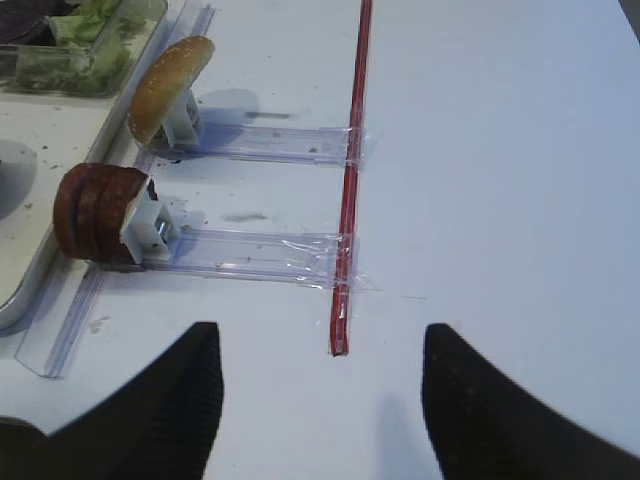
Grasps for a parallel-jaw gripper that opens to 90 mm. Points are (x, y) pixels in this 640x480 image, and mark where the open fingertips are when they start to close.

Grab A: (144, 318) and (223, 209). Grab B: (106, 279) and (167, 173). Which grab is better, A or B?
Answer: B

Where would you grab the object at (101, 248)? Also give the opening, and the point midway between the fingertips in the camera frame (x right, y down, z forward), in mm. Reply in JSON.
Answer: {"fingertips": [[43, 256], [177, 191]], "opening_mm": 89, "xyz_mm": [-135, -2, 317]}

